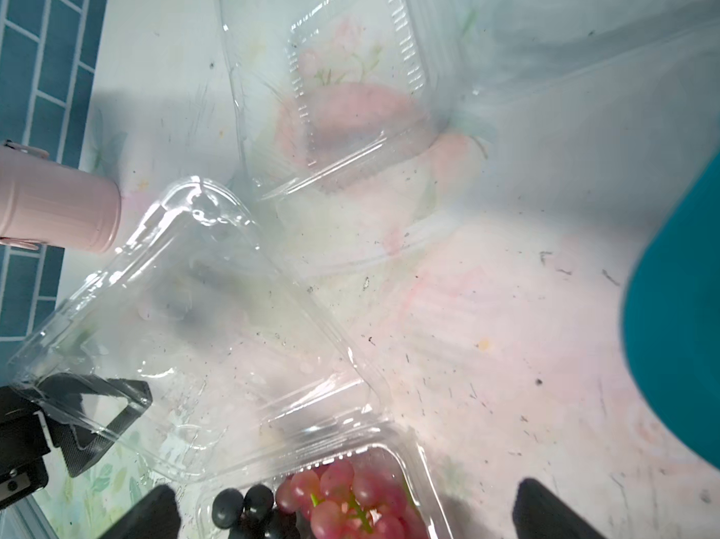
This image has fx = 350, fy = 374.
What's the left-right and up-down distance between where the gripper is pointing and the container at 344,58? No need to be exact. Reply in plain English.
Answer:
In the wrist camera view, aligning the jaws with the container at 344,58 takes a move of 0 centimetres right and 12 centimetres up.
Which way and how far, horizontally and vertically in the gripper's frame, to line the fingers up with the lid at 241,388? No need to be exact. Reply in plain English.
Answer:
To line the gripper up with the lid at 241,388 in its own frame, it should move 8 centimetres left and 11 centimetres down.
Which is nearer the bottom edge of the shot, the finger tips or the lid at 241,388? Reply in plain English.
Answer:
The finger tips are nearer the bottom of the shot than the lid at 241,388.
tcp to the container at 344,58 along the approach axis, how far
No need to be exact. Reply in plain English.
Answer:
Only counting the approach direction, the container at 344,58 is forward of the fingertip plane by 25 centimetres.
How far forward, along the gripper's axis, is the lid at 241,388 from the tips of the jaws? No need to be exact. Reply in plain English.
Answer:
In the gripper's forward direction, the gap from the tips to the lid at 241,388 measures 17 centimetres.
